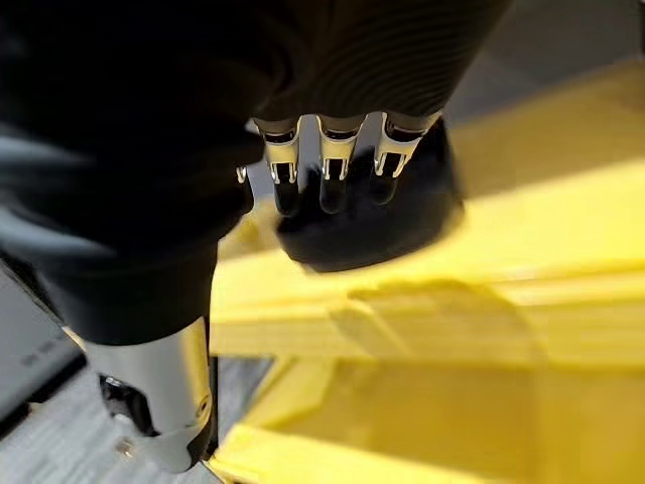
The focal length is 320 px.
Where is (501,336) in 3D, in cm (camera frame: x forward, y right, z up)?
(18.0, 11.0, -4.4)

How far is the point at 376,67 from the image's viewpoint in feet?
0.240

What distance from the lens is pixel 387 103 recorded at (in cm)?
8.8

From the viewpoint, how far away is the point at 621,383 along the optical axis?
0.441 m

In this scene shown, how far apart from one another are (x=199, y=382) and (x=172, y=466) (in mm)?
71

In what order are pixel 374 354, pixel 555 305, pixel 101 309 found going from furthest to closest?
pixel 374 354
pixel 555 305
pixel 101 309

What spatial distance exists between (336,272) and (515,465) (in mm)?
389

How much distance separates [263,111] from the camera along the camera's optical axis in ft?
0.300

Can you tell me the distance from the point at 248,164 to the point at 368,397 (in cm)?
62.1

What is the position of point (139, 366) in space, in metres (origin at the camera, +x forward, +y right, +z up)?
(0.071, -0.037, -0.024)

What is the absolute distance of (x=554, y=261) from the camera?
15.6cm

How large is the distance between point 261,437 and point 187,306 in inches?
27.17

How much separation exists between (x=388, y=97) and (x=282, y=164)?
0.070m

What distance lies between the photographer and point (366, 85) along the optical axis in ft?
0.260

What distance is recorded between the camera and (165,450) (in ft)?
0.380

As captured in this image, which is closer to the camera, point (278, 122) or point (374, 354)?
point (278, 122)

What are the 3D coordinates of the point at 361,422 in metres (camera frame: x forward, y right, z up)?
(0.562, 0.095, -0.291)

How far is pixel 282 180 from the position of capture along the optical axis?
161 mm

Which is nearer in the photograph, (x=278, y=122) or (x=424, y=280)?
(x=278, y=122)

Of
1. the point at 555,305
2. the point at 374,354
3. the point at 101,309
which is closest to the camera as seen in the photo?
the point at 101,309

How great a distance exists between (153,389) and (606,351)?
20.3 cm

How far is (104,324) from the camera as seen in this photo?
0.201 feet

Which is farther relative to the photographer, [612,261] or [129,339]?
[612,261]
